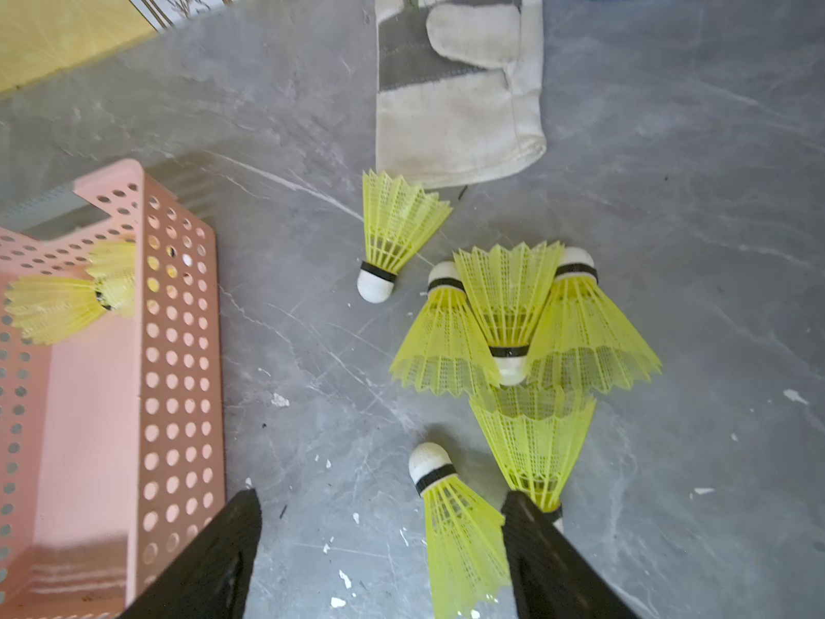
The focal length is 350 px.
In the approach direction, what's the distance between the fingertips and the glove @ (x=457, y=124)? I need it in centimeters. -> 24.6
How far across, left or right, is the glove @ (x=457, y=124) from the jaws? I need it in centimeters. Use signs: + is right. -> 6.4
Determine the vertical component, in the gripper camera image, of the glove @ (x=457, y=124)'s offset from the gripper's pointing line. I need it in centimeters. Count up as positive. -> 8.9
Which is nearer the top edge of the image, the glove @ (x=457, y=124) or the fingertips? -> the glove @ (x=457, y=124)
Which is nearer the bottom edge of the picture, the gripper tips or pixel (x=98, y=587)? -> pixel (x=98, y=587)
